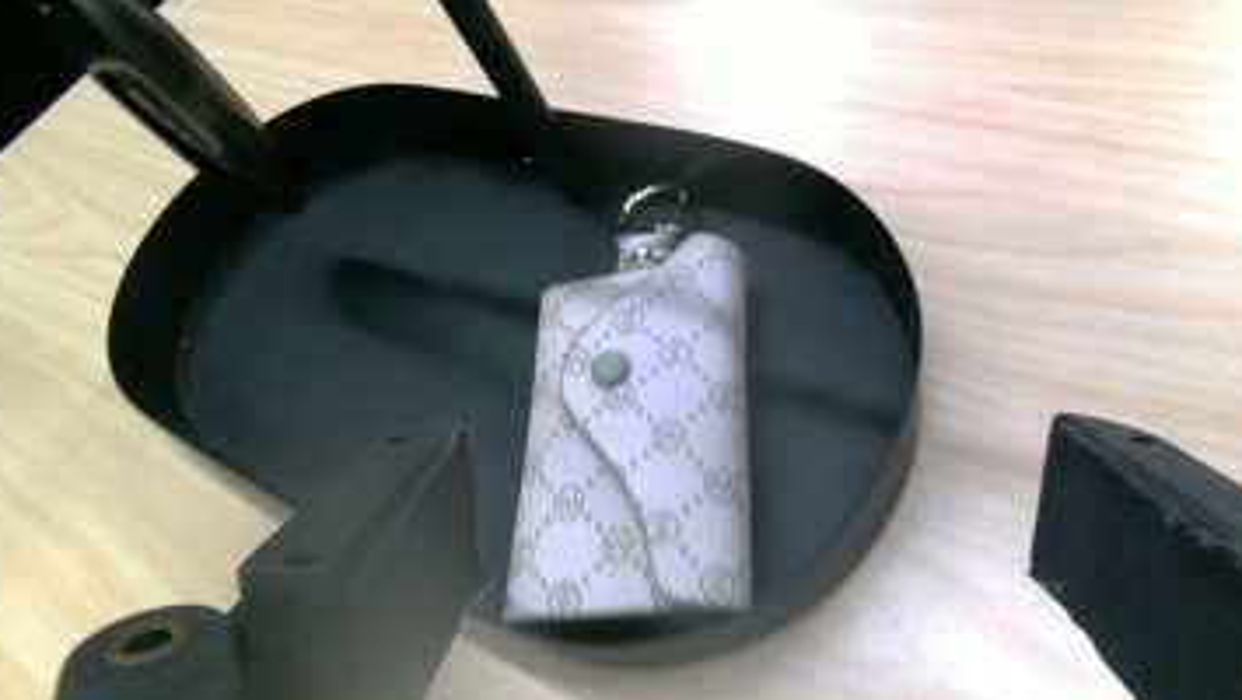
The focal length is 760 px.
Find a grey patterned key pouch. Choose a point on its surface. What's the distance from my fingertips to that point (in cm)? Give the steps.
Where the fingertips would meet: pixel (748, 453), depth ≈ 11.2 cm
Grey patterned key pouch: pixel (634, 488), depth ≈ 18.2 cm
Forward = object depth - fingertip depth = 18.2 - 11.2 = 7.0 cm
Right of the fingertips ≈ -2.1 cm
Down from the fingertips ≈ 1.2 cm
Straight-line distance = √(forward² + right² + down²) = √(7.0² + (-2.1)² + 1.2²) = 7.4 cm
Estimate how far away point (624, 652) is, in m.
0.17
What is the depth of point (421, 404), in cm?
25.0
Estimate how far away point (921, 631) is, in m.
0.18
